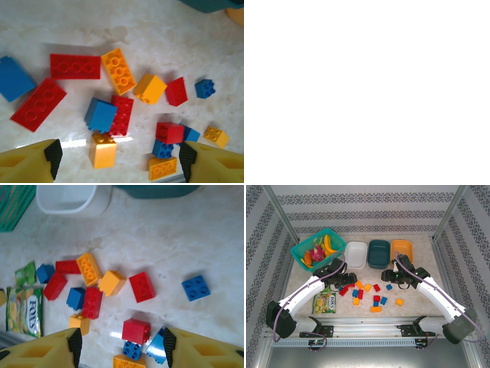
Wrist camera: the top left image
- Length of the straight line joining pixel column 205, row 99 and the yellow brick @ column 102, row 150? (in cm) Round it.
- 26 cm
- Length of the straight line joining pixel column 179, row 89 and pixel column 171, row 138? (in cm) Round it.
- 9 cm
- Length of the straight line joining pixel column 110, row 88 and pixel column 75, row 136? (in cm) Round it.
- 9 cm
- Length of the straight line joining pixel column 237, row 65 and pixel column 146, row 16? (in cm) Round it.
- 29 cm
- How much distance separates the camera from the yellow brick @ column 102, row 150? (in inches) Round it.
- 9 in
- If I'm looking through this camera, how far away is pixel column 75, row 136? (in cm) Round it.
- 23 cm
